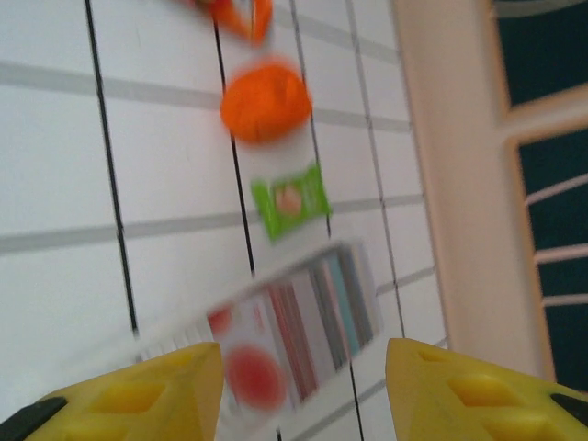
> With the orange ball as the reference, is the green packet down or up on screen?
Down
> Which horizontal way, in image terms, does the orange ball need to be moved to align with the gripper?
Right
